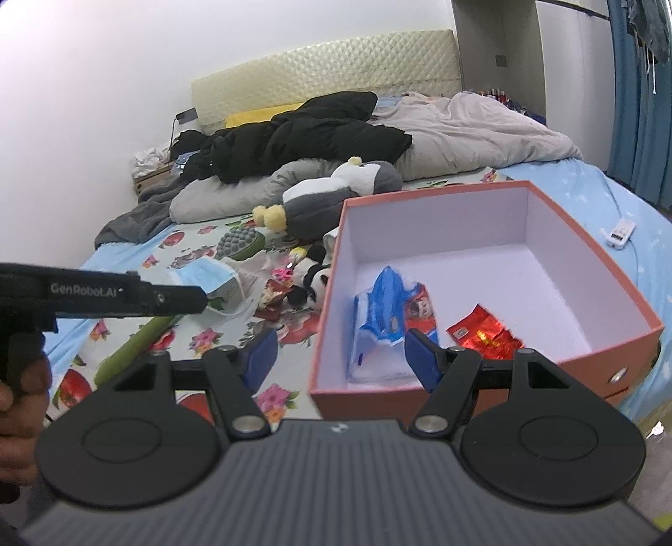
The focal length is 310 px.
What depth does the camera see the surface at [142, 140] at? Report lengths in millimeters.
Roughly 1713 mm.
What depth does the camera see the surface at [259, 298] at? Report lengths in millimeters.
Roughly 478 mm.
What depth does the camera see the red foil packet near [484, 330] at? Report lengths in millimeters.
Roughly 335 mm.
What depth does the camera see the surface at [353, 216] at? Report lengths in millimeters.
Roughly 483 mm.
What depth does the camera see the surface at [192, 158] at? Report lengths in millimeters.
Roughly 1100 mm.
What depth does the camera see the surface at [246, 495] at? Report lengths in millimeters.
Roughly 37 mm.
